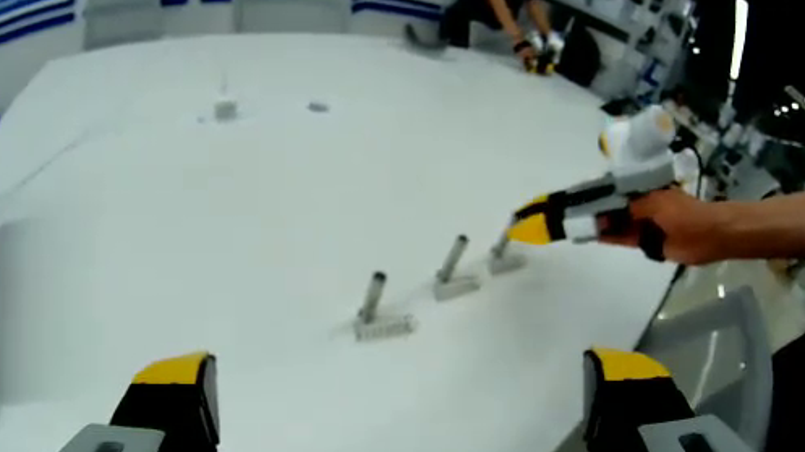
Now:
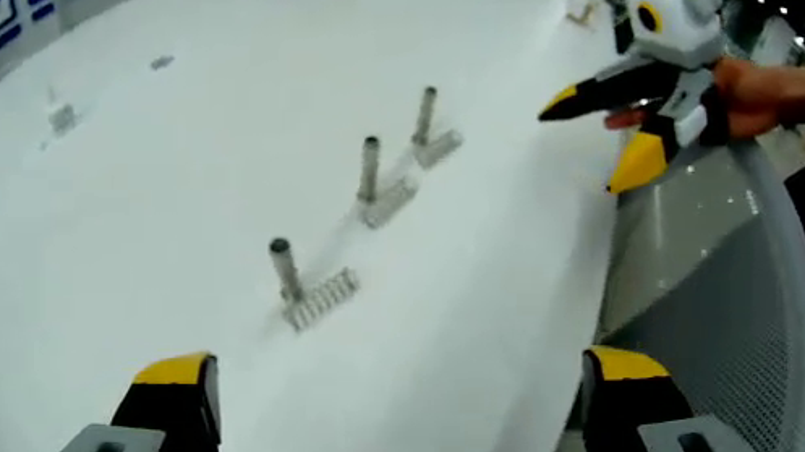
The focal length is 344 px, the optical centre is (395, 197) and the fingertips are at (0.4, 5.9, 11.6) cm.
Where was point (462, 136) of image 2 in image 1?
[527, 262]
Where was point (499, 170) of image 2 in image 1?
[546, 296]
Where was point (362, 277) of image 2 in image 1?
[419, 326]
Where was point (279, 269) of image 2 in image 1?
[368, 292]
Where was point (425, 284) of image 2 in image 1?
[460, 349]
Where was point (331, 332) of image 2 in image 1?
[383, 353]
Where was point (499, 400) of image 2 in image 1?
[493, 445]
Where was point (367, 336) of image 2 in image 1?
[405, 365]
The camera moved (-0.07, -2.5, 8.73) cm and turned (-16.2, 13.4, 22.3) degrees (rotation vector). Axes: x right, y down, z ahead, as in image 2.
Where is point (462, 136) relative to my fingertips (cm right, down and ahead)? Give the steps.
Same point in image 1: (527, 262)
Lens distortion: too large to triangulate
Depth: about 32.9 cm
Right of the camera = (x - centre x) * depth / focal length = (462 - 395) * 32.9 / 344 = 6.4 cm
Down from the camera = (y - centre y) * depth / focal length = (136 - 197) * 32.9 / 344 = -5.8 cm
From the fingertips = (right, down, depth) - fingertips = (6.4, -5.8, 32.9) - (0.4, 5.9, 11.6) = (6.0, -11.7, 21.3) cm
If I closed now, would that point be between the fingertips? no
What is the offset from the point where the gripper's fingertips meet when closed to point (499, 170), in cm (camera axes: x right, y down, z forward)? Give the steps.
Same point in image 1: (546, 296)
Lens distortion: too large to triangulate
Depth: about 31.4 cm
Right of the camera: about 9.8 cm
Down from the camera: about -2.5 cm
From the fingertips = (right, down, depth) - fingertips = (9.8, -2.5, 31.4) - (0.4, 5.9, 11.6) = (9.4, -8.4, 19.8) cm
If I closed now, would that point be between the fingertips? no
